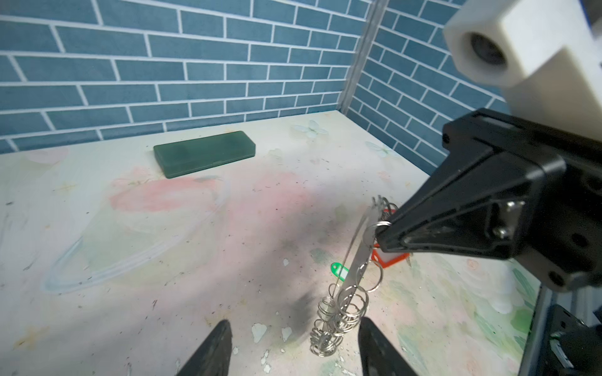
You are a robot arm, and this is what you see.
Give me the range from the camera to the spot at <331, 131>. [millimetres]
About 682 mm
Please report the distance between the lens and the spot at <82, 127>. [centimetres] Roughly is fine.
About 43 cm
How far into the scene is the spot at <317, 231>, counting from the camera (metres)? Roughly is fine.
About 0.39 m
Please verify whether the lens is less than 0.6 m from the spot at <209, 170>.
Yes
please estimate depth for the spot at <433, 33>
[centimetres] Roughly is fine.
About 57 cm
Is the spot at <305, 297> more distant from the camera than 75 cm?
No
